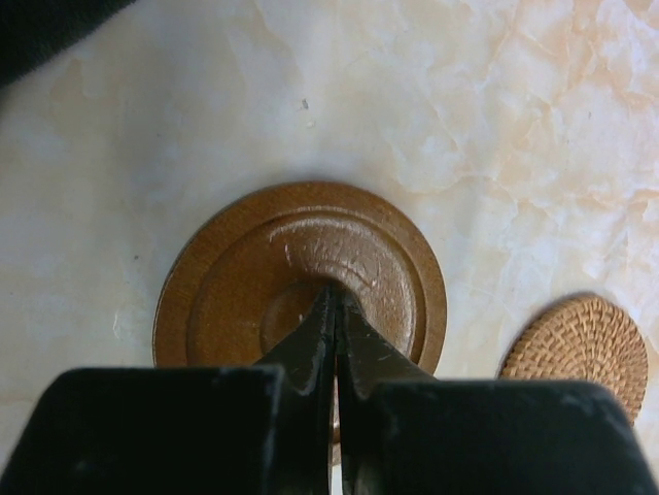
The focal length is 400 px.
what is distance between pixel [232, 340] and the table @ [463, 93]
[millimetres] Digits only.
133
Guess how far pixel [78, 138] is from the lens. [millimetres] Digits only.
124
How much larger is the depth of the table @ [463, 93] than that of pixel [68, 227]? [millimetres] Digits only.
38
Find the distance between pixel [97, 347] and the camera. [millimetres] Digits only.
134
Estimate depth: pixel [538, 335]. [millimetres] Digits only.
188
Could you tell me how far apart pixel [78, 138] and pixel [538, 335] really are? [millimetres] Digits only.
201
Measure pixel [490, 81] to pixel [68, 227], straight line. [millimetres] Digits only.
168
